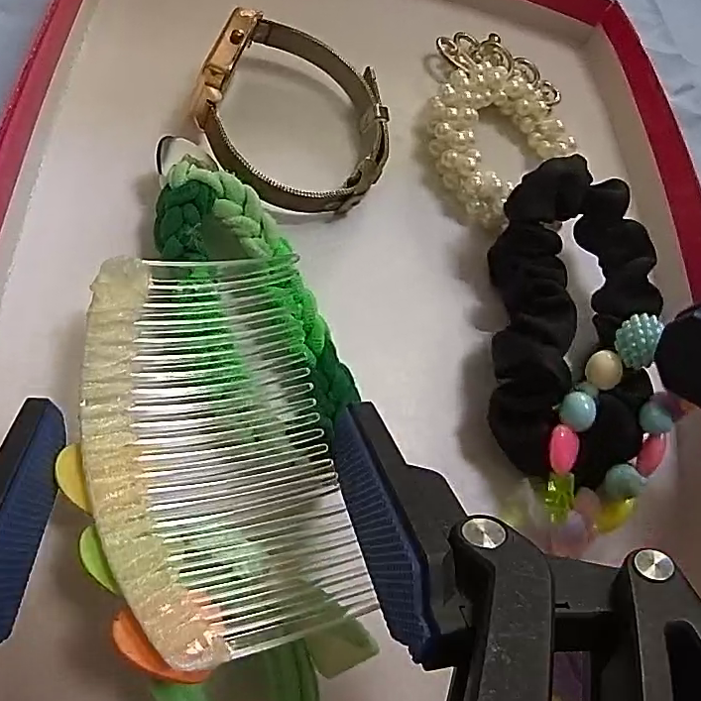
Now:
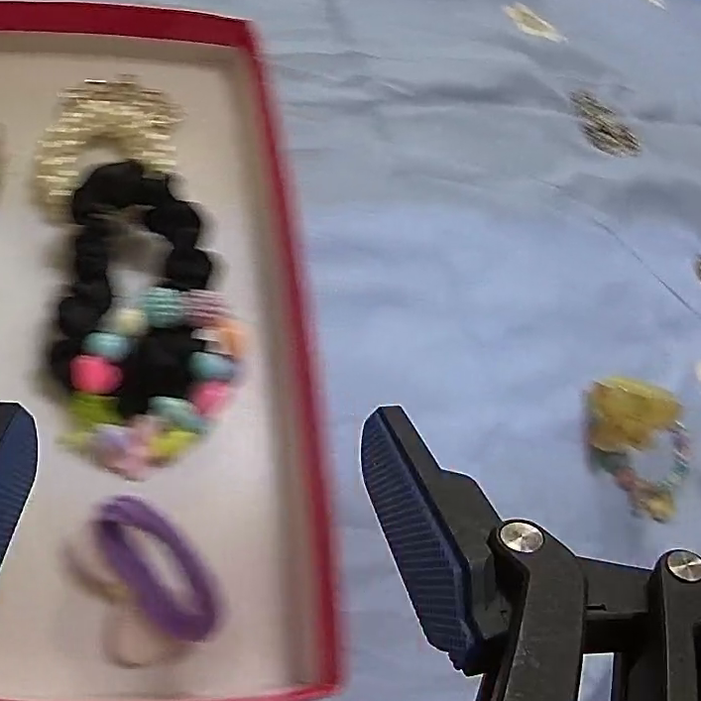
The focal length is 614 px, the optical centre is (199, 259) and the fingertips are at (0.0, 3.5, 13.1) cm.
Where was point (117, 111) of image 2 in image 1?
[506, 80]
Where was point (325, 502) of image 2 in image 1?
out of view
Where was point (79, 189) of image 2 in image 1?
[520, 184]
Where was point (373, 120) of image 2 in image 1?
out of view
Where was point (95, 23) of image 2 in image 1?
out of view
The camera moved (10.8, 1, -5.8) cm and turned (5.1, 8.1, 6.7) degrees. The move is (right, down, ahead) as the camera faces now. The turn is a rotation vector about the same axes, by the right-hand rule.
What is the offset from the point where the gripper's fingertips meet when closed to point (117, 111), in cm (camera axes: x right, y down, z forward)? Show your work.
Same point in image 1: (506, 80)
Lens distortion: too large to triangulate
Depth by eye ≈ 26.3 cm
Right of the camera ≈ -3.6 cm
Down from the camera ≈ -6.5 cm
Offset = (right, down, depth) - fingertips = (-3.6, -6.5, 26.3) - (0.0, 3.5, 13.1) = (-3.6, -10.0, 13.2) cm
Between the fingers? no
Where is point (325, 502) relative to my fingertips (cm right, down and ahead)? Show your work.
Same point in image 1: out of view, so can't triangulate
Depth by eye ≈ 16.8 cm
Right of the camera ≈ 3.7 cm
Down from the camera ≈ 7.1 cm
Offset = (right, down, depth) - fingertips = (3.7, 7.1, 16.8) - (0.0, 3.5, 13.1) = (3.7, 3.6, 3.7) cm
Between the fingers? no
